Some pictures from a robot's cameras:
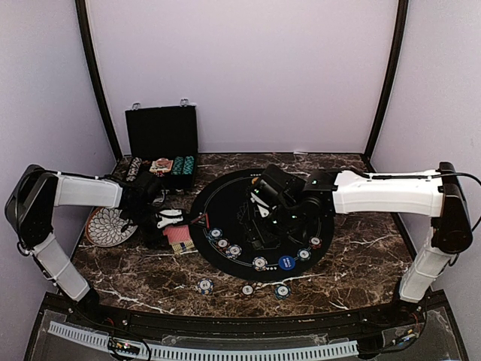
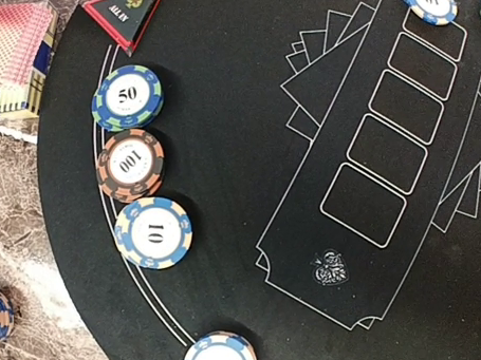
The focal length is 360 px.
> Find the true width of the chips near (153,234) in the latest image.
~4.6 centimetres.
